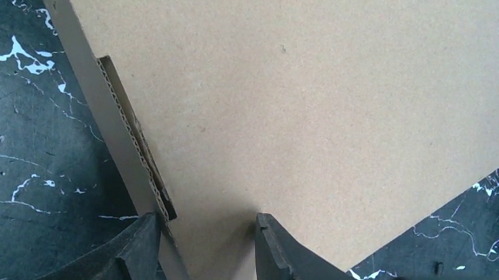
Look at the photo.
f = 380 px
Which side border of the image, left or right, has less space between it and the paper box at (333,90)? -> right
Which way should I slide the crop box to centre the paper box at (333,90), right or left? -> right
